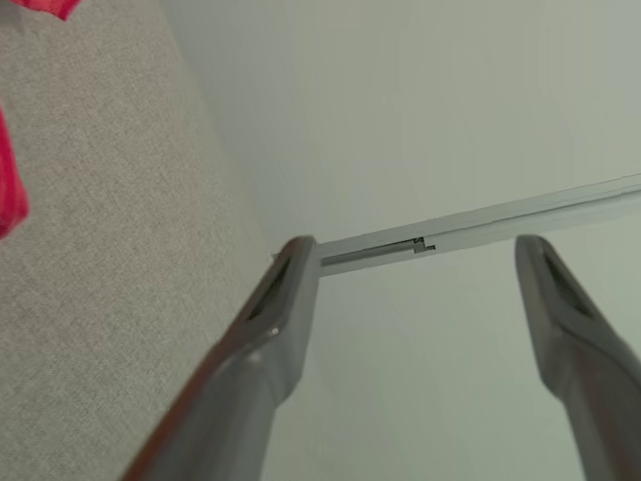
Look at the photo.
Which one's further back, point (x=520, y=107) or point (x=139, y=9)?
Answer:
point (x=520, y=107)
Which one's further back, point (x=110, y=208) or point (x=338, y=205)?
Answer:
point (x=338, y=205)
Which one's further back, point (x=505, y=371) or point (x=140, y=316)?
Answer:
point (x=505, y=371)
